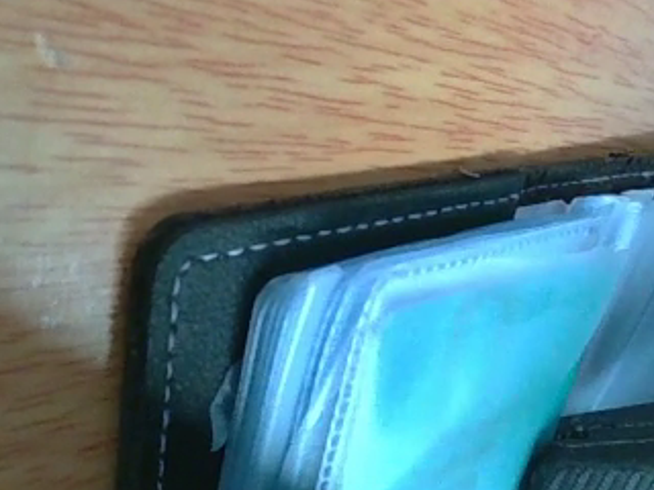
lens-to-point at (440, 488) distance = 11.0 centimeters
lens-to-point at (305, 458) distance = 8.5 centimeters
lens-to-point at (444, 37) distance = 8.9 centimeters
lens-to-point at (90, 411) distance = 7.3 centimeters
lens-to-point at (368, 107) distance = 8.5 centimeters
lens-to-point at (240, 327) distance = 7.8 centimeters
